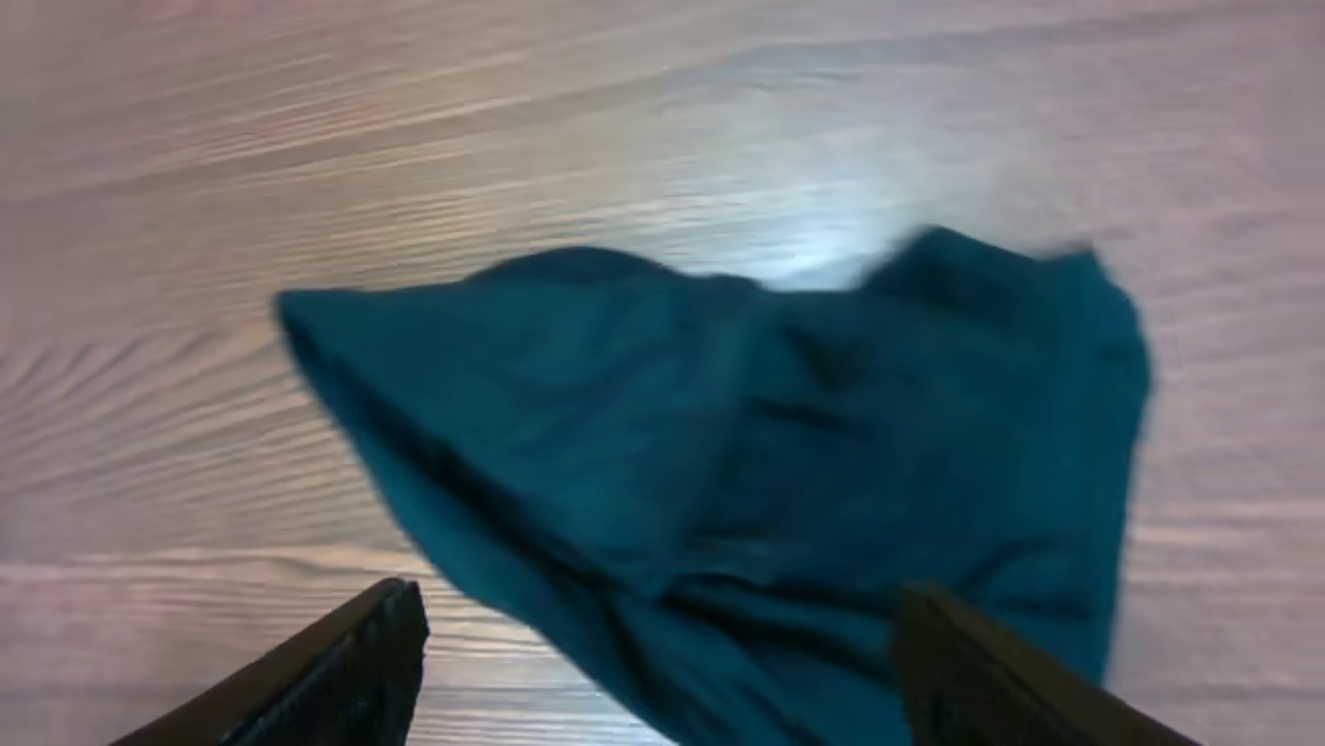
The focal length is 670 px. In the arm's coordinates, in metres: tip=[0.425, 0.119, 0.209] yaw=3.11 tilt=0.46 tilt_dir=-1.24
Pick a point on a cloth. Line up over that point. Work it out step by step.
Cloth: pixel (684, 456)
Where the gripper would land: (739, 448)
Offset right in the picture ≈ -0.024 m
Offset up in the picture ≈ -0.004 m
Picture right, in the arm's axes = (cos(yaw), sin(yaw)) = (cos(3.11), sin(3.11)) = (-1.000, 0.032)
Picture up, in the arm's axes = (-sin(yaw), cos(yaw)) = (-0.032, -1.000)
Move = offset right * picture right + offset up * picture up = -0.024 * (-1.000, 0.032) + (-0.004) * (-0.032, -1.000) = (0.024, 0.003) m
Goal = tip + move = (0.425, 0.119) + (0.024, 0.003) = (0.449, 0.122) m
Length of the move = sqrt(0.024^2 + 0.003^2) = 0.024 m
Lined up before the move (within 0.02 m)? 0.024 >= 0.02, so no
